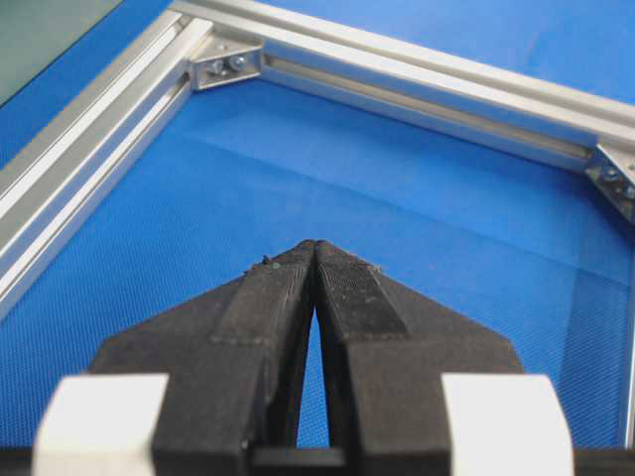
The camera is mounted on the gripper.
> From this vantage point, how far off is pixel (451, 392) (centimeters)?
6.8
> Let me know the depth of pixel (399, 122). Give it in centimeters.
33.3
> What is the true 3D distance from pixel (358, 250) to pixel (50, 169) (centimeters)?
13.7
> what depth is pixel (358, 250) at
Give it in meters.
0.275
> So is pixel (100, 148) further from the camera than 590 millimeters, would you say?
no
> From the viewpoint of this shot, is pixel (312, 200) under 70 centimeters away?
yes
